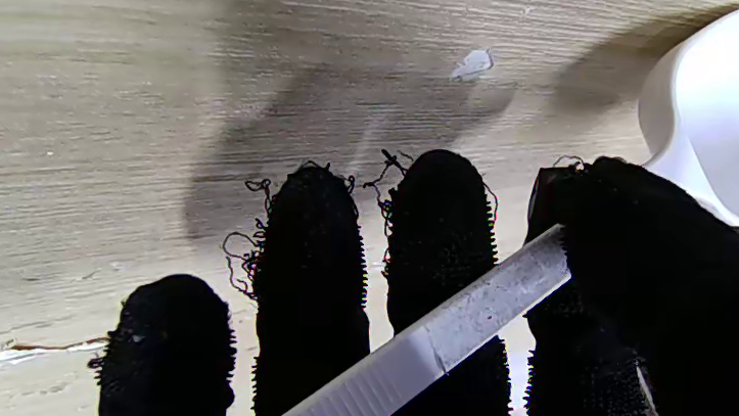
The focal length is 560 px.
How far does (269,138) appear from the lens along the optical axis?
11.7 centimetres

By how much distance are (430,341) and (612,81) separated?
0.288 feet

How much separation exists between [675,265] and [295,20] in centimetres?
6.7

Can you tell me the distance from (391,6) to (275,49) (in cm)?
2.0

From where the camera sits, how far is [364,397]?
0.261ft

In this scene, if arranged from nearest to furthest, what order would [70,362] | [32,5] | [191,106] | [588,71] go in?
1. [32,5]
2. [191,106]
3. [588,71]
4. [70,362]

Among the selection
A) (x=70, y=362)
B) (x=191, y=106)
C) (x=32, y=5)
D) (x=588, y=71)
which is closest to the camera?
(x=32, y=5)

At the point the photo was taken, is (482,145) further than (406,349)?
Yes

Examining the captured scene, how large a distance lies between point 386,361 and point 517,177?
10.3 cm

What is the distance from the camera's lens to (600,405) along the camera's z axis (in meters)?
0.10

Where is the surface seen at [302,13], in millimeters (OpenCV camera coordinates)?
(-10, -30, 90)

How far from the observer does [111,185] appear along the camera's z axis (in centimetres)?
11.7

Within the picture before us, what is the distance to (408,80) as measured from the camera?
4.38 inches

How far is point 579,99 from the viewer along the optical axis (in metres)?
0.14

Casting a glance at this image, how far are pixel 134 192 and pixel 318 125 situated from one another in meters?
0.04

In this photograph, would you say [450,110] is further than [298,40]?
Yes

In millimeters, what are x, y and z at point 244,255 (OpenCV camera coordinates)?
(-34, 13, 163)

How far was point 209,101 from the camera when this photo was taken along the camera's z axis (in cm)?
10.2

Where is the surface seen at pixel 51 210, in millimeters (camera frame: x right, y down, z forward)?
(-61, 1, 119)

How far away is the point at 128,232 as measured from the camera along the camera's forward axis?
5.29 inches

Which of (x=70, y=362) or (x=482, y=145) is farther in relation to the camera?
(x=70, y=362)

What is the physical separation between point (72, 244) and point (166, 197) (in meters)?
0.03

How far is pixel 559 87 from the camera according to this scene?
128 mm
